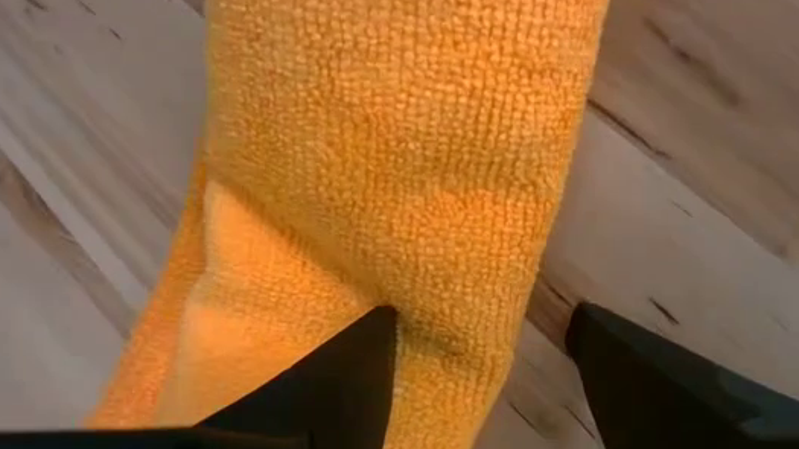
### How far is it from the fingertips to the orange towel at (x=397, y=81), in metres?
0.055 metres

